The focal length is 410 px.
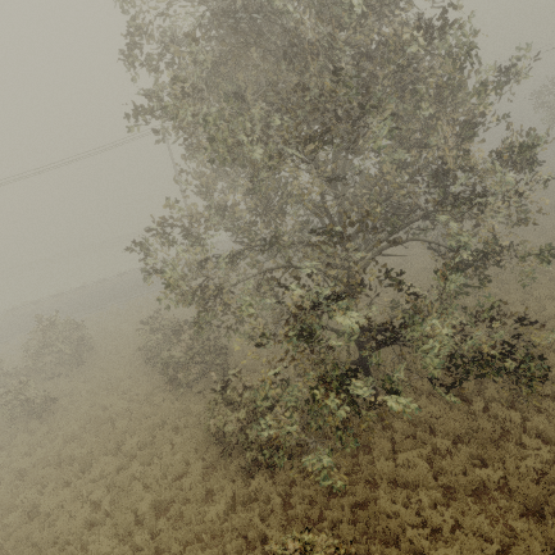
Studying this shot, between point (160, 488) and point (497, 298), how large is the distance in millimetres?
15920

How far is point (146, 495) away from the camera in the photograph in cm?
1256

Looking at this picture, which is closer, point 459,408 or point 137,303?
point 459,408

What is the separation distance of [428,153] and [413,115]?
1472 mm

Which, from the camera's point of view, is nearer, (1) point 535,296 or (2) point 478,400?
(2) point 478,400

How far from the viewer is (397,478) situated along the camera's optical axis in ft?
37.0

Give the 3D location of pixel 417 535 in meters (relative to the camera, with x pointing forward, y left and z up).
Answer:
(9.34, -3.06, -5.63)

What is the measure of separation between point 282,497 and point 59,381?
1510 centimetres

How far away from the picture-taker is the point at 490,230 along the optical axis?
10.2 metres

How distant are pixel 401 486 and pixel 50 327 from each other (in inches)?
753

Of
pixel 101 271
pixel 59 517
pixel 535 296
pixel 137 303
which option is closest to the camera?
pixel 59 517

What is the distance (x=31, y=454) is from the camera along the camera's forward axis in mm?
16458

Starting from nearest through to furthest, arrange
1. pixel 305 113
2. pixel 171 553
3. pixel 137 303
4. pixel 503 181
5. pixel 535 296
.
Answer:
pixel 305 113 < pixel 503 181 < pixel 171 553 < pixel 535 296 < pixel 137 303

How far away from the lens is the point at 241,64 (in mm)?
9056

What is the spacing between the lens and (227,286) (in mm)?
12321

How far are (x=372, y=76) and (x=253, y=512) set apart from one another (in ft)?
36.7

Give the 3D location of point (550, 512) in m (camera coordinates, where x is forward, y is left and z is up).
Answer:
(9.61, -6.16, -5.26)

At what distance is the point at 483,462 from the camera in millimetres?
11439

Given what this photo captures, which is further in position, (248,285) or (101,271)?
(101,271)

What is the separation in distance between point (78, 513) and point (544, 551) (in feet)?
39.3

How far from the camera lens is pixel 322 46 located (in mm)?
7539

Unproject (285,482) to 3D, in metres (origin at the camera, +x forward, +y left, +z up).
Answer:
(12.21, -0.21, -5.91)
